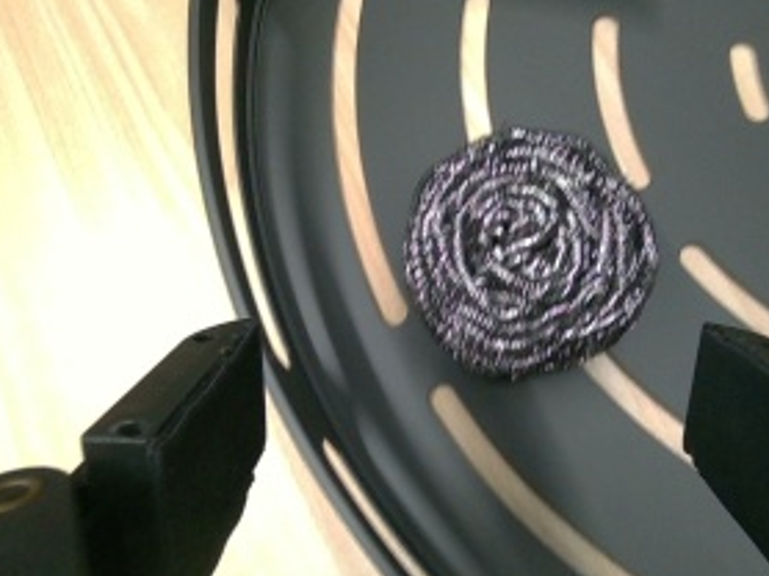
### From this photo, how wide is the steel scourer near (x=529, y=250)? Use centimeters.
5.5

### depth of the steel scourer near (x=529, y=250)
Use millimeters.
130

